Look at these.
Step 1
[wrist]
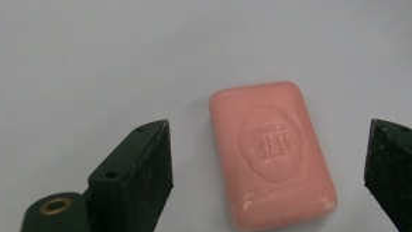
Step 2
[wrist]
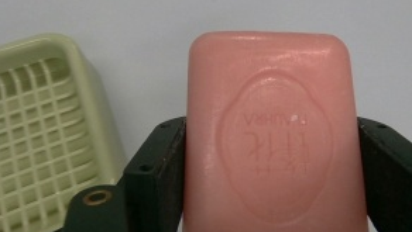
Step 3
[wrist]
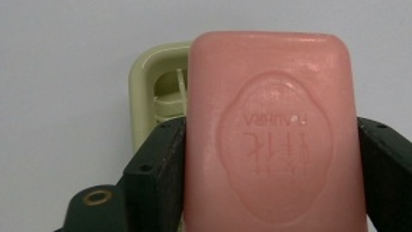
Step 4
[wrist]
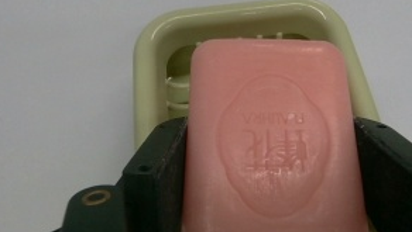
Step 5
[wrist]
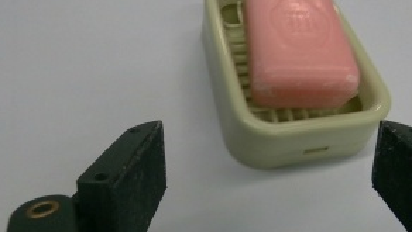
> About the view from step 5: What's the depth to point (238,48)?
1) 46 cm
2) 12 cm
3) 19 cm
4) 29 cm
3) 19 cm
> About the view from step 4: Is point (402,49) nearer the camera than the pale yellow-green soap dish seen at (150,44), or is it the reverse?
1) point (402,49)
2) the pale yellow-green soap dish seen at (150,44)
2) the pale yellow-green soap dish seen at (150,44)
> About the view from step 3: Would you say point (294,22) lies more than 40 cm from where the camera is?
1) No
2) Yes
1) No
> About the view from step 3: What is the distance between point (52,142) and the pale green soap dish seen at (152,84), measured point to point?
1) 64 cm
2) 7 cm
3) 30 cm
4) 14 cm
2) 7 cm
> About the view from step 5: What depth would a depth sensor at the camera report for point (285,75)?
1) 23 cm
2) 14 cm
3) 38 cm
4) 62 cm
2) 14 cm
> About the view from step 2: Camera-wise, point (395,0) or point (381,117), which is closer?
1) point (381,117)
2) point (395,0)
1) point (381,117)
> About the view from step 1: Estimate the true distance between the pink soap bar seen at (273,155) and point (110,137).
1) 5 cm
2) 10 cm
2) 10 cm
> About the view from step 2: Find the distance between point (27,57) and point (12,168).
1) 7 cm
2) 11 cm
1) 7 cm
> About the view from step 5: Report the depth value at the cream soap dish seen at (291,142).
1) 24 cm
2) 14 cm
2) 14 cm
